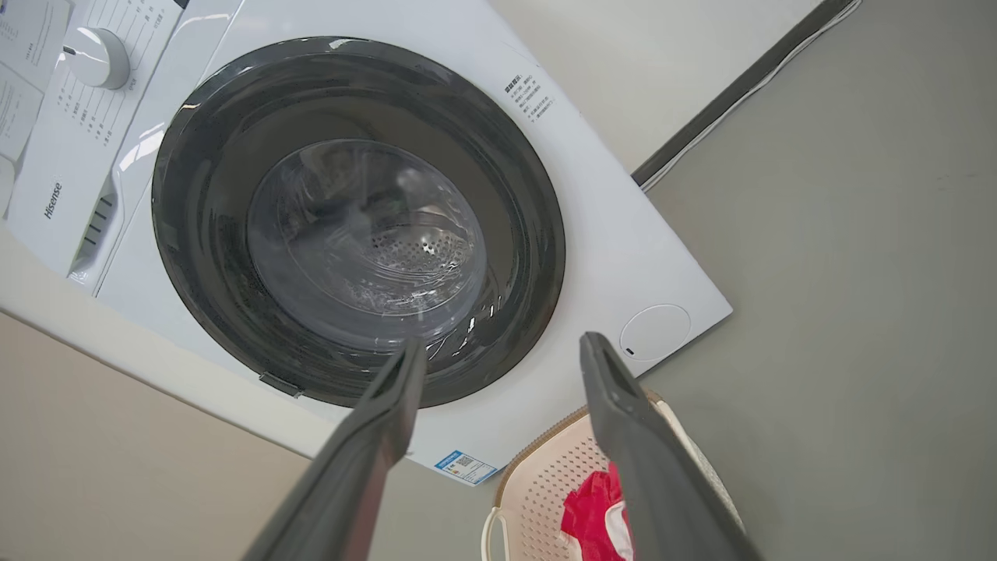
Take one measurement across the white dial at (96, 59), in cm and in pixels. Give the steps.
True span ≈ 5.6 cm
Opposite edges: (91, 87), (102, 28)
Span in pixels = √((102 − 91)² + (87 − 28)²) = 60 px
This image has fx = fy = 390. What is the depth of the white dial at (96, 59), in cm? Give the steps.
Distance from the camera = focal length × true span / span in pixels = 390 × 5.6 / 60 = 36.4 cm
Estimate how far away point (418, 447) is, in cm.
69.7
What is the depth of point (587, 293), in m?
0.520
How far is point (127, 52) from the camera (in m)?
0.353
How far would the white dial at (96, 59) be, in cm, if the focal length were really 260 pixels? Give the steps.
Distance from the camera = focal length × true span / span in pixels = 260 × 5.6 / 60 = 24.3 cm
